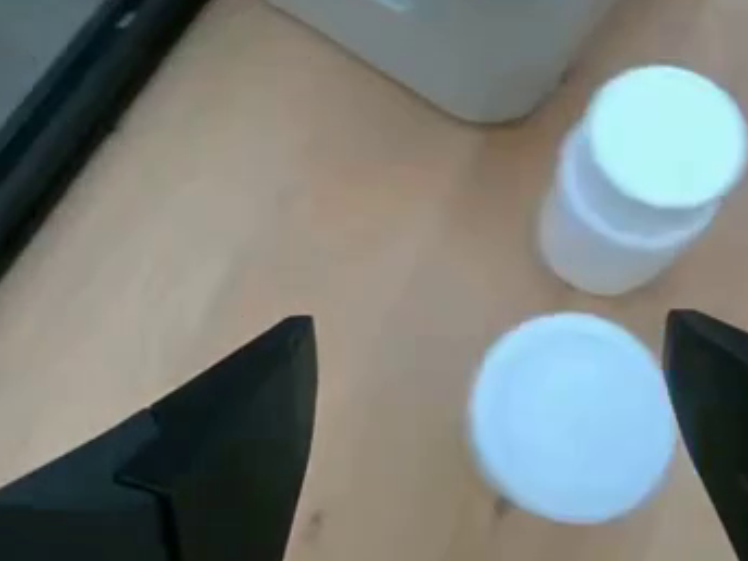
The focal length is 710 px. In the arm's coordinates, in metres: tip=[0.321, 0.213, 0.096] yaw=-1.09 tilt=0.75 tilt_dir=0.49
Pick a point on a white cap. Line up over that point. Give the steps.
White cap: at (572, 422)
Spot straight below the gripper: (476, 367)
Error right in the image ≈ 0.017 m
Error up in the image ≈ -0.010 m
Image right, in the arm's axes = (cos(yaw), sin(yaw)) = (cos(-1.09), sin(-1.09)) = (0.462, -0.887)
Image up, in the arm's axes = (-sin(yaw), cos(yaw)) = (0.887, 0.462)
Move = error right · image right + error up · image up = 0.017 · (0.462, -0.887) + (-0.010) · (0.887, 0.462) = (-0.001, -0.020) m
Goal = tip + move = (0.321, 0.213) + (-0.001, -0.020) = (0.320, 0.193) m
Distance to move = √((-0.001)² + (-0.020)²) = 0.02002 m
Already lined up (within 0.02 m)? 0.02002 ≥ 0.02, so no
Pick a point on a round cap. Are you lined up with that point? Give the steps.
Round cap: at (668, 129)
Spot straight below the gripper: (476, 367)
Error right in the image ≈ 0.044 m
Error up in the image ≈ 0.052 m
Image right, in the arm's axes = (cos(yaw), sin(yaw)) = (cos(-1.09), sin(-1.09)) = (0.462, -0.887)
Image up, in the arm's axes = (-sin(yaw), cos(yaw)) = (0.887, 0.462)
Move = error right · image right + error up · image up = 0.044 · (0.462, -0.887) + 0.052 · (0.887, 0.462) = (0.066, -0.015) m
Goal = tip + move = (0.321, 0.213) + (0.066, -0.015) = (0.387, 0.198) m
Distance to move = √(0.066² + (-0.015)²) = 0.068 m
Lined up (within 0.02 m)? 0.068 ≥ 0.02, so no
